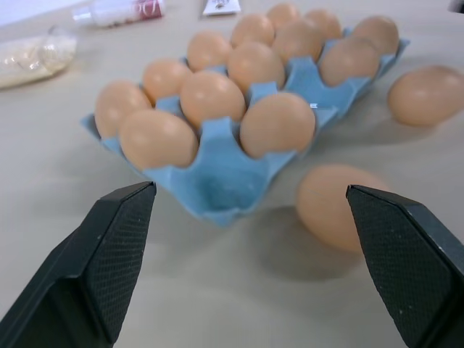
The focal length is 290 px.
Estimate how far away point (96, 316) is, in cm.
6.1
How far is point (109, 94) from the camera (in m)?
0.18
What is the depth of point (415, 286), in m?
0.07
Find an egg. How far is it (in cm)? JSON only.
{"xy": [279, 125], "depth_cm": 15.0}
